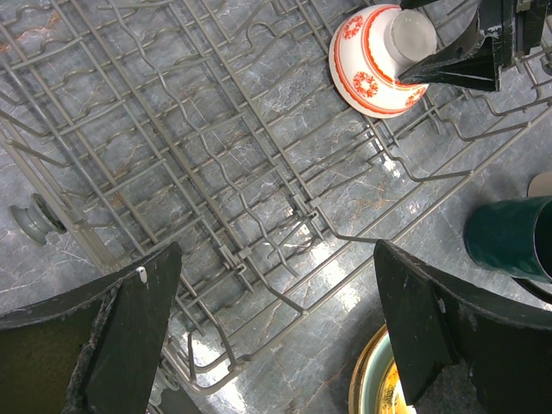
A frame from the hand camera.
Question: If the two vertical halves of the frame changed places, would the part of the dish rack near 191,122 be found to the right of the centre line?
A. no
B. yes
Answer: B

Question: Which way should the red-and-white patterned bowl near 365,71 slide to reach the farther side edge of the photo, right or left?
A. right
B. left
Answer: B

